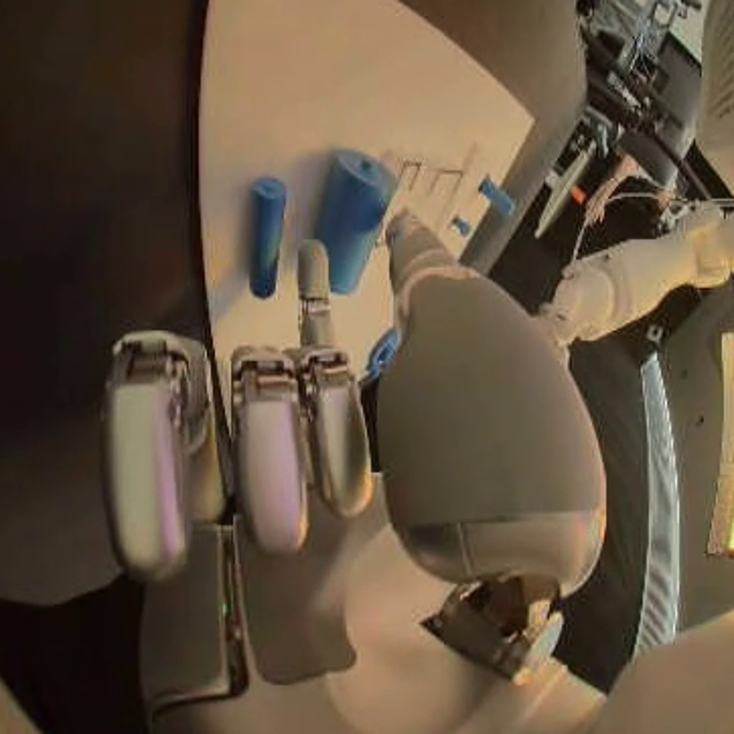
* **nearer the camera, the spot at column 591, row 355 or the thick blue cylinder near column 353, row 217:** the thick blue cylinder near column 353, row 217
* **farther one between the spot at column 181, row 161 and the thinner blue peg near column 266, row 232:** the thinner blue peg near column 266, row 232
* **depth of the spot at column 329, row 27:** 0.073 m
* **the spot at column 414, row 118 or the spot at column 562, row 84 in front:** the spot at column 414, row 118
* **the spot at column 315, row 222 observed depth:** 0.148 m
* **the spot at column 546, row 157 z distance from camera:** 0.439 m
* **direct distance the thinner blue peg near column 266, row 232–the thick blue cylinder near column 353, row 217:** 0.043 m
